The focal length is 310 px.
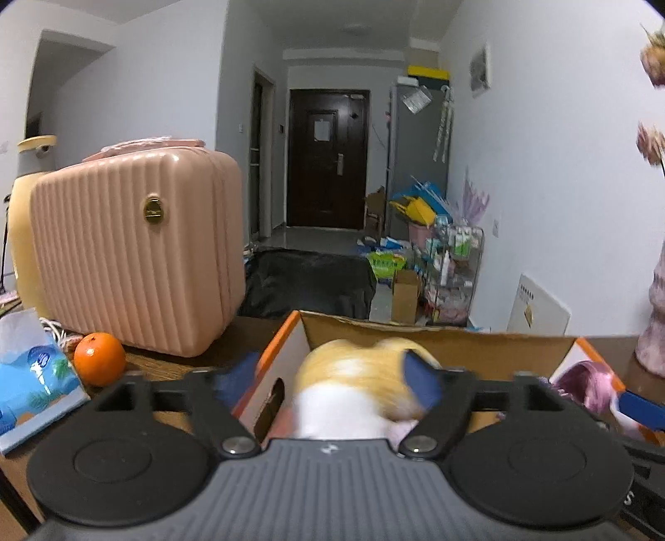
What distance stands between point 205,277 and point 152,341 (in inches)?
4.22

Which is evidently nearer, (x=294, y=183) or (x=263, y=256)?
(x=263, y=256)

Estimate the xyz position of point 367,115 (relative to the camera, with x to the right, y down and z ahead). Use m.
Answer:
(0.536, -2.374, 4.076)

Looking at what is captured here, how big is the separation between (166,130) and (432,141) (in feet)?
7.861

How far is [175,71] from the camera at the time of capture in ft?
6.722

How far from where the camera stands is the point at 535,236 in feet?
3.711

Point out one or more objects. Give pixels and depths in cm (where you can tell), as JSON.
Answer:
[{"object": "orange-edged cardboard box", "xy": [437, 337], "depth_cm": 30.3}, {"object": "blue tissue pack", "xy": [33, 375]}, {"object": "pink ribbed suitcase", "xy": [133, 258], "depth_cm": 28.0}]

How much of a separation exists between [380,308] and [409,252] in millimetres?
697

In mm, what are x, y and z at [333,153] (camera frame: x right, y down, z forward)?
(34, -1830, 4335)

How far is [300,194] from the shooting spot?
4.598 m

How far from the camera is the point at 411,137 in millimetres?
2544

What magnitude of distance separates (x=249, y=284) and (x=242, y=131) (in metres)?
2.313

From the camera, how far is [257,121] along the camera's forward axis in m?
3.400

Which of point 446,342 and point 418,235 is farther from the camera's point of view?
point 418,235

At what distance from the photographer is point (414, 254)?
252.3cm

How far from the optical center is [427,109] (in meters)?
2.426

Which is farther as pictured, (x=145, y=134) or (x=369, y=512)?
(x=145, y=134)

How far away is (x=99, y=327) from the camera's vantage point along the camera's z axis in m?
0.318
